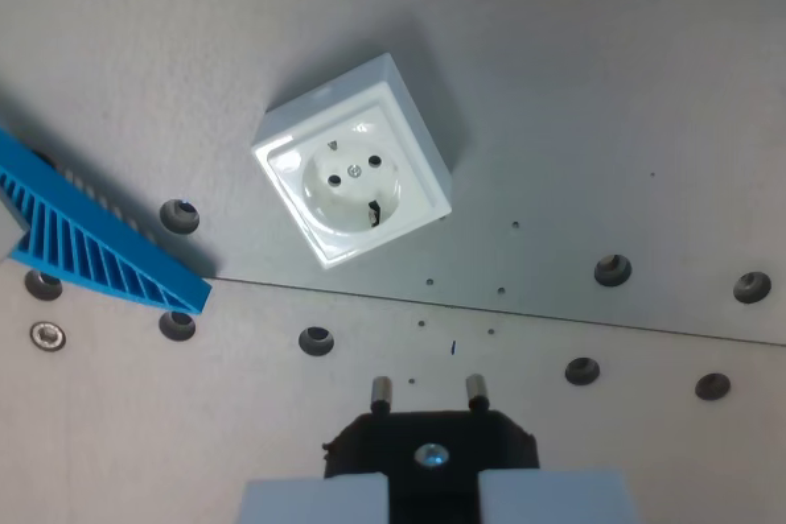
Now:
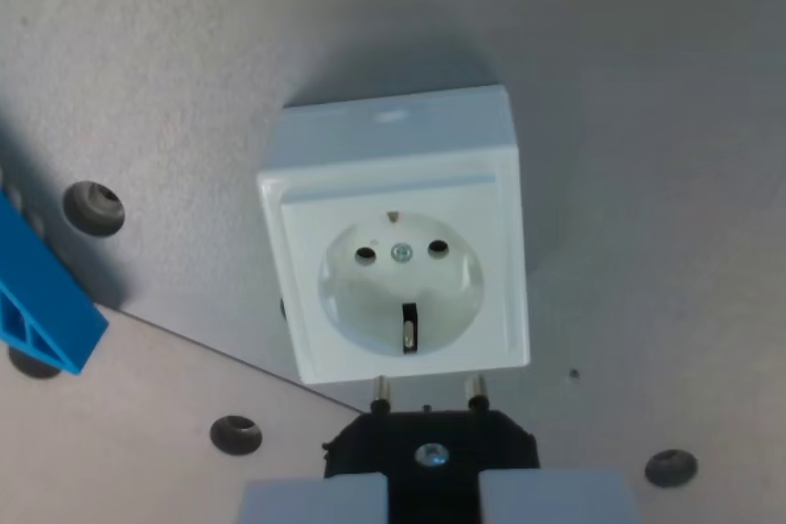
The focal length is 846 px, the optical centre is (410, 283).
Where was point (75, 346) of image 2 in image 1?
[194, 298]
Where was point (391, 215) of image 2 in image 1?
[331, 145]
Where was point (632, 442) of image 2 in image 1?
[577, 262]
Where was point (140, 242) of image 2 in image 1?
[212, 228]
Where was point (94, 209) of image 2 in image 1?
[181, 219]
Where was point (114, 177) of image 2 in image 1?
[184, 192]
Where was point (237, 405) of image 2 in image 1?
[309, 320]
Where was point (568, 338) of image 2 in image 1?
[501, 202]
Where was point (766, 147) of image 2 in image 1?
[567, 30]
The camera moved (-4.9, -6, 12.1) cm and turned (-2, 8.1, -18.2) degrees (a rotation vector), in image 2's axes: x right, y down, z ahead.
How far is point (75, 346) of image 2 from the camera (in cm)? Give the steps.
Match in image 1: (194, 298)
Lens distortion: small
Corrected for the turn = (194, 298) rotated by (2, -8.1, 18.2) degrees = (74, 178)
Parallax in y = 178 - 346 = -168 px
Pixels from centre = 178 - 283 = -105 px
Depth = (focal length * move down - pixels from centre * move ahead) / parallax = (846 * (-6) - (-105) * 12.1) / (-168) = (-5076 - (-1270.5)) / (-168) = -3805.5 / (-168) = 22.7 cm
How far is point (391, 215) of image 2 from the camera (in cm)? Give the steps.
Match in image 1: (331, 145)
Lens distortion: small
Corrected for the turn = (331, 145) rotated by (2, -8.1, 18.2) degrees = (263, 74)
Parallax in y = 74 - 215 = -141 px
Pixels from centre = 74 - 283 = -209 px
Depth = (focal length * move down - pixels from centre * move ahead) / parallax = (846 * (-6) - (-209) * 12.1) / (-141) = (-5076 - (-2528.9)) / (-141) = -2547.1 / (-141) = 18.1 cm
